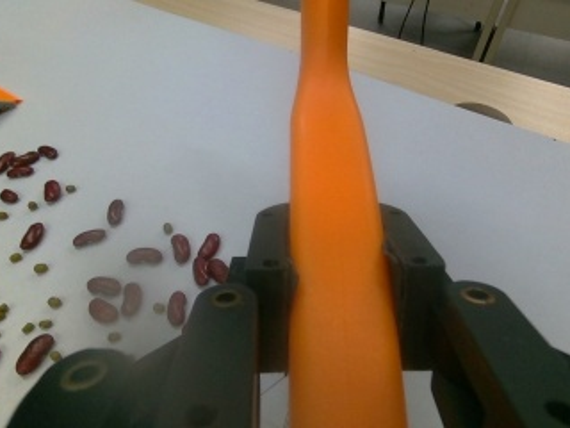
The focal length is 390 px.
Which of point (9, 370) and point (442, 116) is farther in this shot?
point (442, 116)

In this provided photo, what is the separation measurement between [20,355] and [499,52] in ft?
6.08

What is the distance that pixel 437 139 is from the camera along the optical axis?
0.797ft

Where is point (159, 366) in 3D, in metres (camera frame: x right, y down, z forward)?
(-0.021, 0.025, 0.064)

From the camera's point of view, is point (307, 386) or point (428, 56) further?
point (428, 56)

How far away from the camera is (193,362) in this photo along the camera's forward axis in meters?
0.06

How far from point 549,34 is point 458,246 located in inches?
50.39

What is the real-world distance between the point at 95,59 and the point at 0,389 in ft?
0.82

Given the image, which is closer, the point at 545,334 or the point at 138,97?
the point at 545,334

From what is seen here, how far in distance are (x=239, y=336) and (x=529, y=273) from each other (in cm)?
17.5

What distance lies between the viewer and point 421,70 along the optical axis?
1.073 feet

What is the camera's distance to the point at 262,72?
0.29 meters

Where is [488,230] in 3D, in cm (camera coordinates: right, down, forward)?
(10.6, 0.9, 19.9)

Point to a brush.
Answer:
(330, 134)

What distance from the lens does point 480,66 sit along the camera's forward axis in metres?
0.33

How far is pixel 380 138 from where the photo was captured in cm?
24.5

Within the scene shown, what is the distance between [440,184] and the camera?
220 millimetres

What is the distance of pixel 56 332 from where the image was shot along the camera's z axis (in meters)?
0.17
